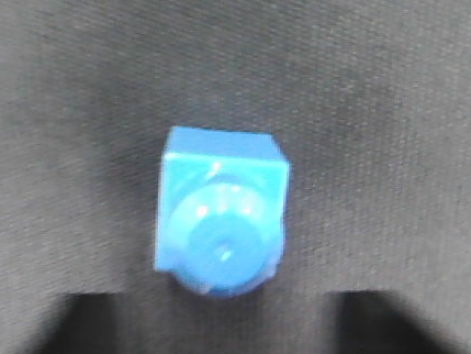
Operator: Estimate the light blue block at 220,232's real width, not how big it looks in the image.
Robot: about 1.3 inches
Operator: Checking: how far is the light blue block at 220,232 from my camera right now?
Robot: about 4.8 inches
